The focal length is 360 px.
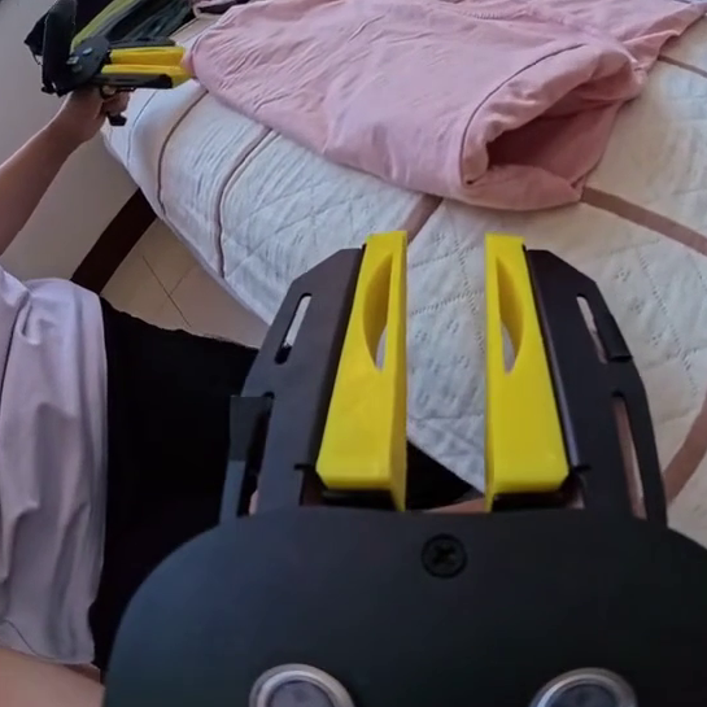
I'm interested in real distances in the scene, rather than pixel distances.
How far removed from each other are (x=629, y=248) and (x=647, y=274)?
0.015 metres

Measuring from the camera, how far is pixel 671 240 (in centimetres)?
11.5

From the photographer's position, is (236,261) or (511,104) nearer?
(511,104)

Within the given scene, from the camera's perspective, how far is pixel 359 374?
0.261 feet

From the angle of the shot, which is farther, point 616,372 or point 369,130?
point 369,130

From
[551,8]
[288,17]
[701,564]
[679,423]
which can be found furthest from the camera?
[288,17]

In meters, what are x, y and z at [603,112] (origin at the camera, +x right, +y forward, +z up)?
(0.135, 0.139, 0.134)

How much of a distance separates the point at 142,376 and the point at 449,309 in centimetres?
26.3

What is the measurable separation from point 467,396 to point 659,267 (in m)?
0.107

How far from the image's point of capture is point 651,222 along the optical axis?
0.121m

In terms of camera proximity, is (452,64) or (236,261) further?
(236,261)

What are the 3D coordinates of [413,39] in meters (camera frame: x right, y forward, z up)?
(0.034, 0.227, 0.257)

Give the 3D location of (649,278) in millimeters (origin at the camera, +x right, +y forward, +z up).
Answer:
(125, 118, 28)

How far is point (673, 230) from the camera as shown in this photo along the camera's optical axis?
115 millimetres

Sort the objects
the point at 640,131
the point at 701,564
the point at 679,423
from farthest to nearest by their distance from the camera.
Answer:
1. the point at 640,131
2. the point at 679,423
3. the point at 701,564

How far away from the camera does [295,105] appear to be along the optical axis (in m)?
0.242

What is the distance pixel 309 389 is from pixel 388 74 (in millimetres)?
251

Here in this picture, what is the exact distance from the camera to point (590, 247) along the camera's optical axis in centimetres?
13.3

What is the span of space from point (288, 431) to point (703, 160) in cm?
23.1

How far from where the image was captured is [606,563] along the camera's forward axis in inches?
1.64

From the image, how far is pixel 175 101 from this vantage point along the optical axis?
0.358m

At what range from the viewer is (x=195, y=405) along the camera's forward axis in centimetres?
29.3

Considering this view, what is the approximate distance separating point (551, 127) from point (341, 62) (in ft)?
0.643
